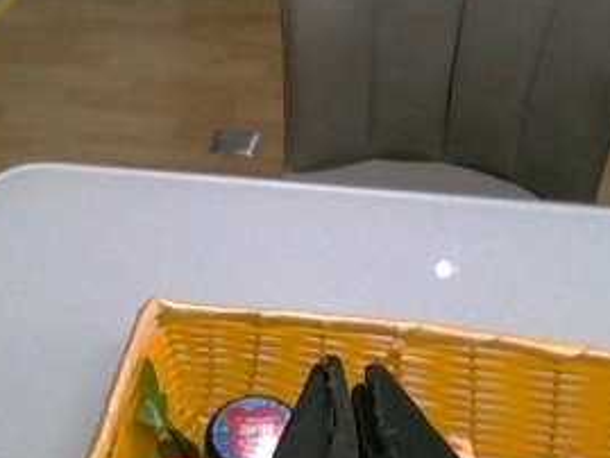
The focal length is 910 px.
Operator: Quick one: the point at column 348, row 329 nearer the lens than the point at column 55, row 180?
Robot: yes
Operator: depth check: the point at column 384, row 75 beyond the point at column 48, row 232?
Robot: yes
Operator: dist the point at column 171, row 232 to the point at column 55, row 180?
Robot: approx. 129 millimetres
